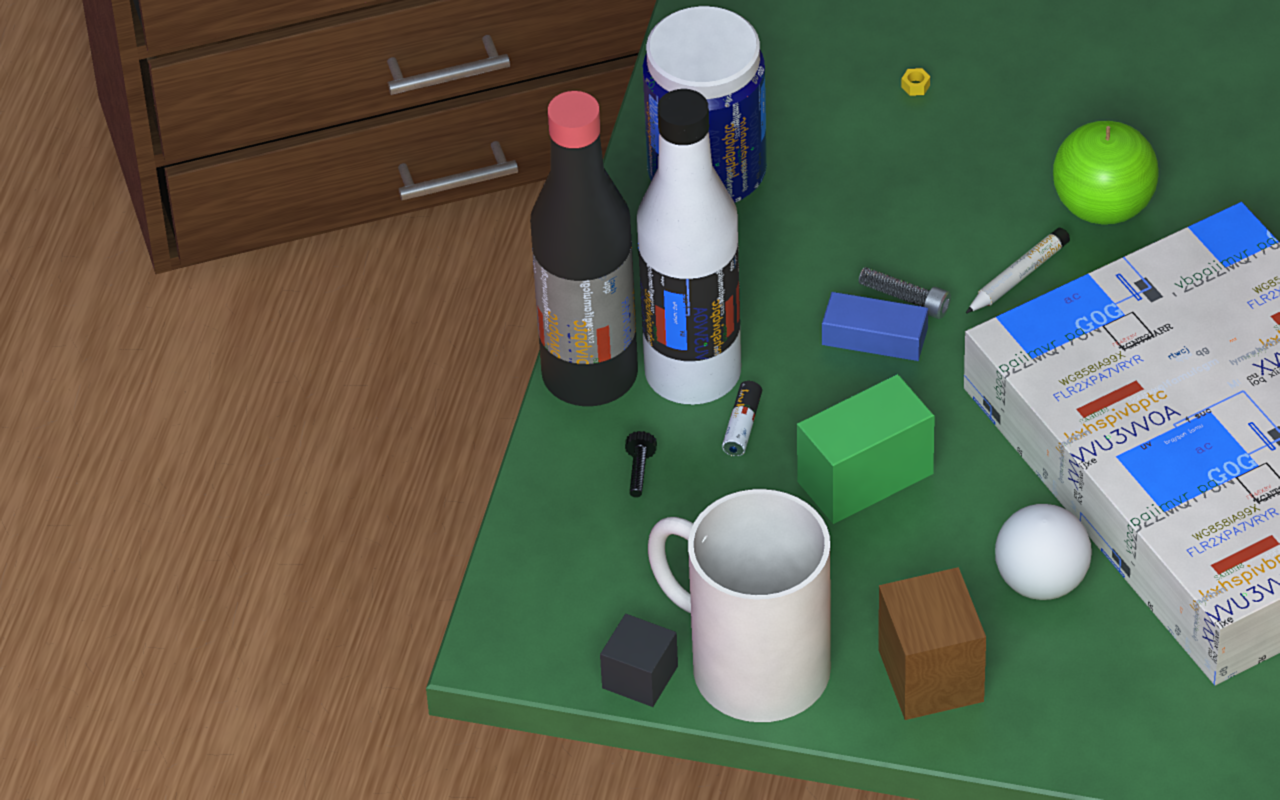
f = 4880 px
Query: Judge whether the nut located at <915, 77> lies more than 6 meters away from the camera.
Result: No
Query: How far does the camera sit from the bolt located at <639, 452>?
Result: Around 2.96 meters
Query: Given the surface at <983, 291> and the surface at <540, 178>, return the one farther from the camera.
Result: The surface at <540, 178>
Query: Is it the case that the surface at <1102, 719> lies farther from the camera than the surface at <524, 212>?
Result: No
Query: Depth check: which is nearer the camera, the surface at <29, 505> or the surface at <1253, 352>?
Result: The surface at <1253, 352>
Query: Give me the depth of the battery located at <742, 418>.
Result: Around 2.98 meters
